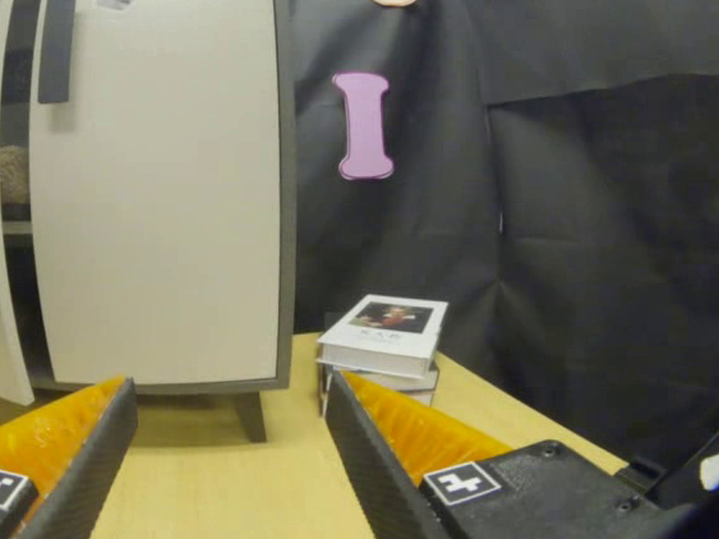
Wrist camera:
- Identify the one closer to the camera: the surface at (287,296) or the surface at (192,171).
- The surface at (192,171).
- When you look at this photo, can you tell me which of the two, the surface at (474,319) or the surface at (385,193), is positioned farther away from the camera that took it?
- The surface at (474,319).
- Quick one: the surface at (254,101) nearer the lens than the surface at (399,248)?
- Yes.
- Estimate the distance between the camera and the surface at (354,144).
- 94.2 cm.
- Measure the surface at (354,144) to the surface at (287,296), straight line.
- 63.6 cm.
